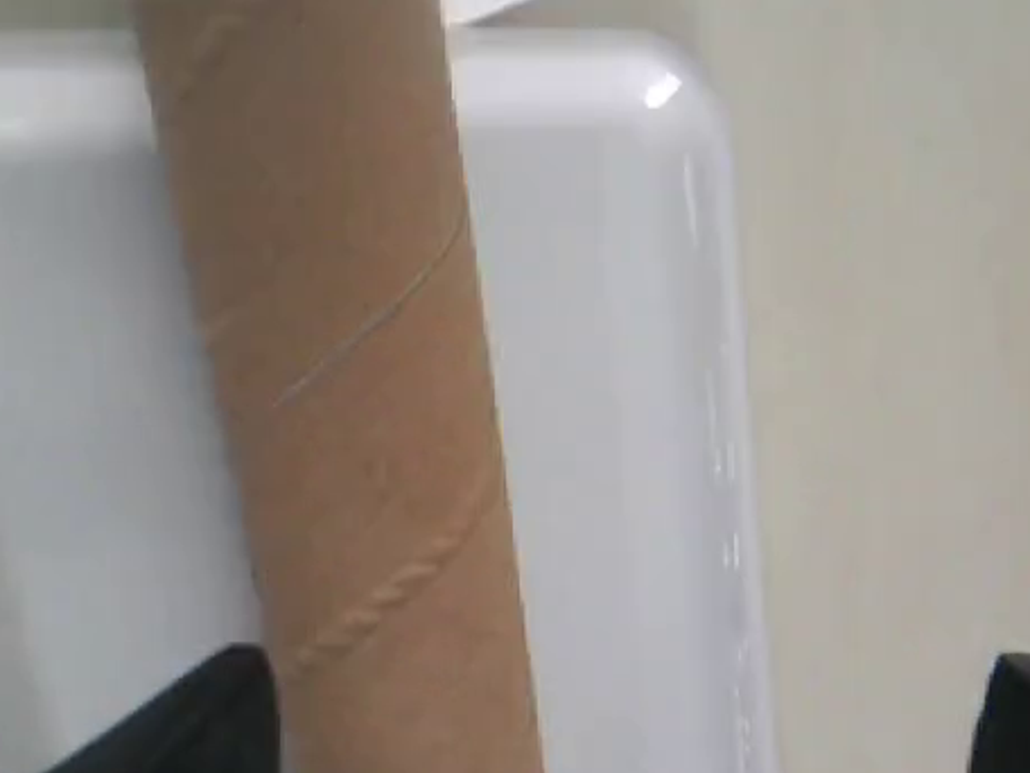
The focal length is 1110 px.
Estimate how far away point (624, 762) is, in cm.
29.6
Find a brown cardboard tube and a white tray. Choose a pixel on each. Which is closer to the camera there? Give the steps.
Brown cardboard tube: pixel (358, 437), depth ≈ 18.7 cm
White tray: pixel (629, 389), depth ≈ 28.1 cm
Depths: 18.7 < 28.1
Answer: brown cardboard tube
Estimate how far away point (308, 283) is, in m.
0.180
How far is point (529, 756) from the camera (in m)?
0.217
